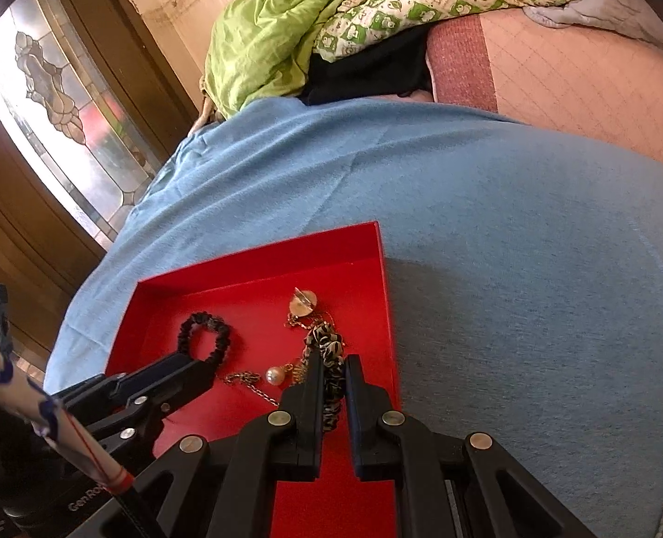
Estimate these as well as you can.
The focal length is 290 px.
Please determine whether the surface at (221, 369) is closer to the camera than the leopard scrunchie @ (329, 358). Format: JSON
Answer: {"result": false}
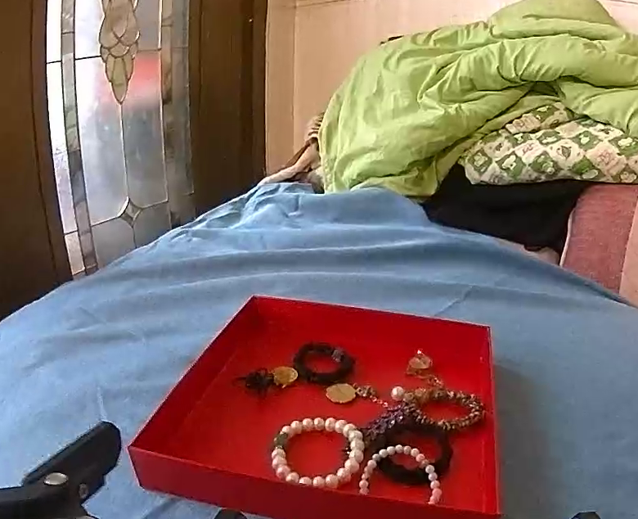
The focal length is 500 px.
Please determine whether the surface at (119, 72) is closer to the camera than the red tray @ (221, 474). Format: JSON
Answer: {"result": false}
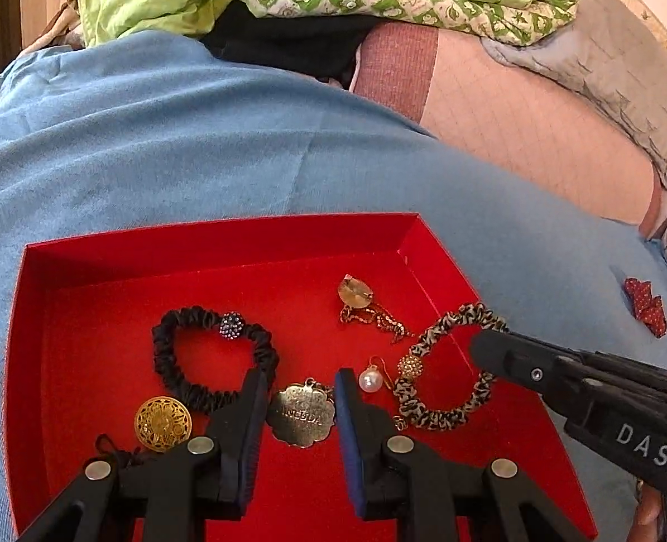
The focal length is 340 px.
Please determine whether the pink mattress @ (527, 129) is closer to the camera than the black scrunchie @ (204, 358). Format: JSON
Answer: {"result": false}
